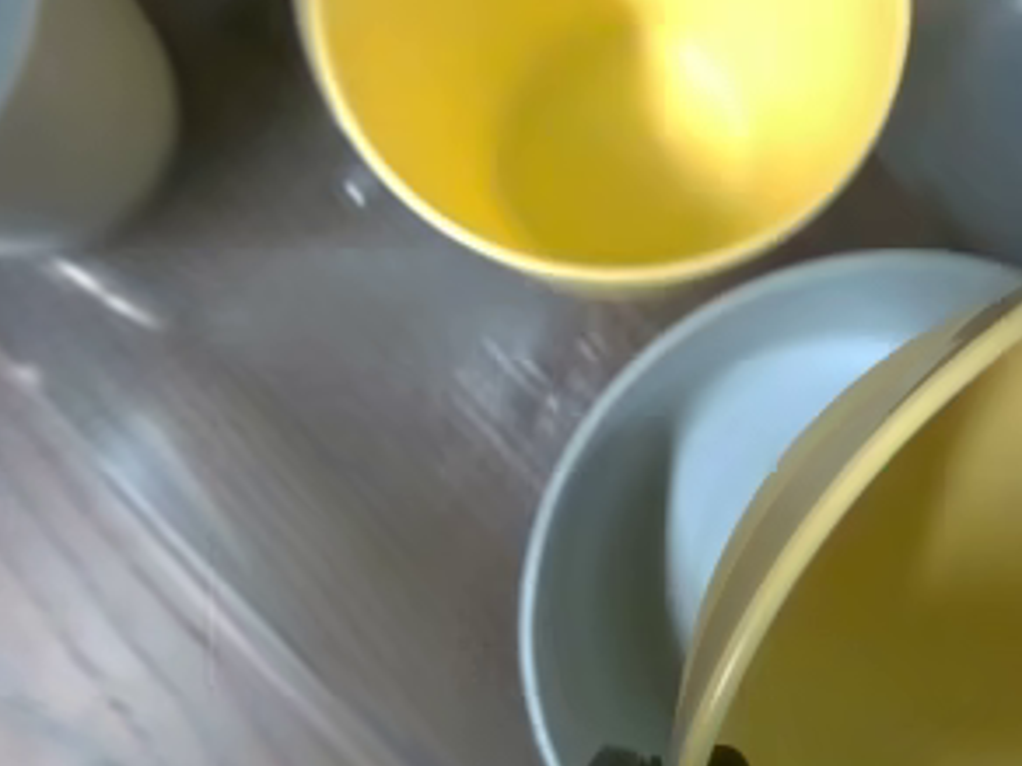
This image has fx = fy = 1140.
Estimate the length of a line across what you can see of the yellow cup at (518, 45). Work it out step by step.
Real span ≈ 7.3 cm
Edges: (309, 45), (904, 45)
Span in pixels = 904 - 309 = 595 px
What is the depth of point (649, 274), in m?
0.141
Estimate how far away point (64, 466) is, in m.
0.230
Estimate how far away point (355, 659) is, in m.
0.233
